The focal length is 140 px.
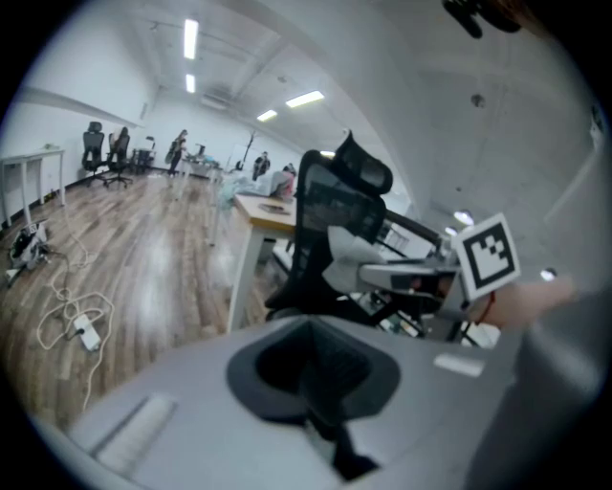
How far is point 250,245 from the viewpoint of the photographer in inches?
17.88

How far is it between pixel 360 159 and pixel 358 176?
0.079 metres

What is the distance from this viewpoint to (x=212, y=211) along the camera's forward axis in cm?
221.0

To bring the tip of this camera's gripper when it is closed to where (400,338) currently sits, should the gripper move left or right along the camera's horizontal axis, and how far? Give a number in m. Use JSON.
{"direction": "right", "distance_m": 0.038}

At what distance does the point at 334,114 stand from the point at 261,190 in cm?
368.7

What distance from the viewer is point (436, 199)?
3.697 m

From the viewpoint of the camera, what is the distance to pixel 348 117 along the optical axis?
2726 mm

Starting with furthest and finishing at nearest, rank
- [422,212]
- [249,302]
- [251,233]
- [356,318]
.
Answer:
[422,212]
[249,302]
[356,318]
[251,233]

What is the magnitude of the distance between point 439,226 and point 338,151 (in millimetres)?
6260

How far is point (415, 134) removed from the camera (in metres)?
1.666

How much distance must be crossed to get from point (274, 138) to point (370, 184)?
18.337ft

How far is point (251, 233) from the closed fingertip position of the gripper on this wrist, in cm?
38.2

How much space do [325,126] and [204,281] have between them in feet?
15.721

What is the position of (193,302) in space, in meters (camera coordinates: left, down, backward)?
(0.733, 0.375, -0.758)

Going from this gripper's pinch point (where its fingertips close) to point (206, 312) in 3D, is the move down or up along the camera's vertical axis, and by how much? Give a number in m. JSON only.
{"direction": "down", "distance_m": 0.370}

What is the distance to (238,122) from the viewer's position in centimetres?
367.4

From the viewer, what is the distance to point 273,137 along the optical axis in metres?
4.481

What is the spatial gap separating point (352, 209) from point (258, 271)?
114.5 cm

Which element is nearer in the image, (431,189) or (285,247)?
(285,247)

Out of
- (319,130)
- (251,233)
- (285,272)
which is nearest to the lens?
(251,233)

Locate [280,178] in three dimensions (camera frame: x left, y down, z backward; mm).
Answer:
(180, -465, -940)

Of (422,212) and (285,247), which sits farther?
(422,212)

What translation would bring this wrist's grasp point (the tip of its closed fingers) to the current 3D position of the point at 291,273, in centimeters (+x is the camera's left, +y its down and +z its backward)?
(5.6, 3.5, -33.4)

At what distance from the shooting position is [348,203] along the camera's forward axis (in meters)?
0.522

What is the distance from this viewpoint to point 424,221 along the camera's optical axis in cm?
481.6

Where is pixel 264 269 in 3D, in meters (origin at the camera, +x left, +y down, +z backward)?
(0.441, 0.253, -1.459)
